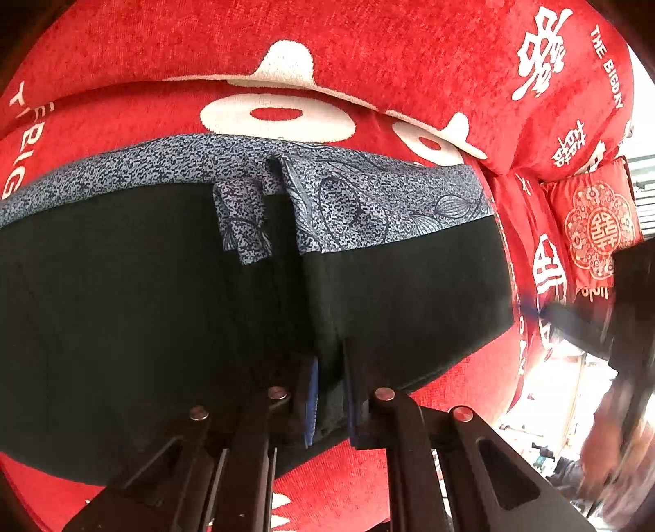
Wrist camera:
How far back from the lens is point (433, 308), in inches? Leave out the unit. 6.3
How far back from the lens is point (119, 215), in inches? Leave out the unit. 3.7
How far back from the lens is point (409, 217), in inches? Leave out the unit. 6.4
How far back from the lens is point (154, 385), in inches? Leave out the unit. 3.8
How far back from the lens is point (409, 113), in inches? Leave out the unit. 7.7
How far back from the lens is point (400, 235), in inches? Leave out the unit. 6.1
